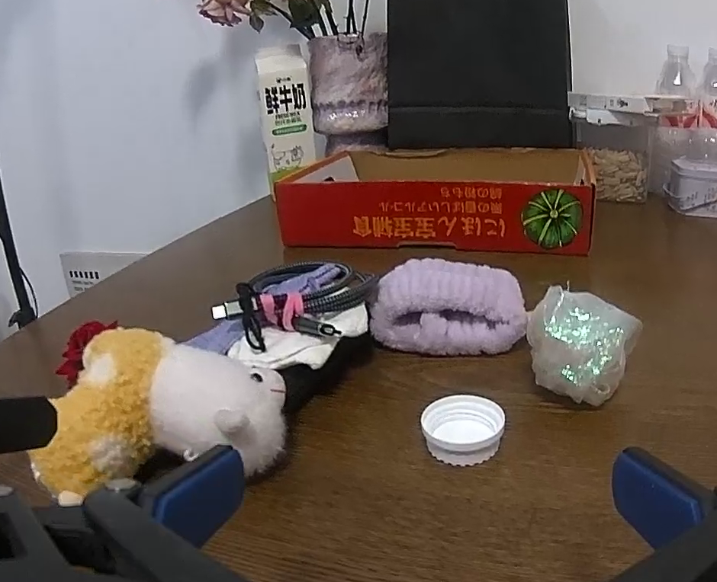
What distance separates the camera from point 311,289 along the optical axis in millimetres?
367

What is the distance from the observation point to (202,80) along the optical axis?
39.79 inches

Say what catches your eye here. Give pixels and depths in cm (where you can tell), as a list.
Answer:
- red open cardboard box (437, 218): 54.8 cm
- purple fuzzy cloth (448, 317): 36.2 cm
- coiled cable (300, 298)
- tin (712, 191): 60.8 cm
- white bottle cap (464, 427): 26.8 cm

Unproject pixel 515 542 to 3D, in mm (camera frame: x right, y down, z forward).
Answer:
(63, 105, 213)

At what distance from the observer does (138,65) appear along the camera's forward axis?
41.60 inches

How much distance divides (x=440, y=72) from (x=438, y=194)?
11.22 inches

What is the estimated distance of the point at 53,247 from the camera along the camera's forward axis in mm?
1366

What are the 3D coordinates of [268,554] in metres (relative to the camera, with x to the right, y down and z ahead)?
(-0.041, 0.112, 0.223)

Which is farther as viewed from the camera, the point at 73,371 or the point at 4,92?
the point at 4,92

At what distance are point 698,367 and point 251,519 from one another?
0.282 meters

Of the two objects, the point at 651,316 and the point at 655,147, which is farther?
the point at 655,147

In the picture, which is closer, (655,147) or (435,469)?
(435,469)

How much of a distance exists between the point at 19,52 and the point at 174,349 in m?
1.360

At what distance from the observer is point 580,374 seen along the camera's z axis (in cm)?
27.3

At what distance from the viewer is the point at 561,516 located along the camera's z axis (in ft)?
0.726

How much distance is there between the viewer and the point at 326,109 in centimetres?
79.6

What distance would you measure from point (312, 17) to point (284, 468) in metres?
0.690

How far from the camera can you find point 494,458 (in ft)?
0.869
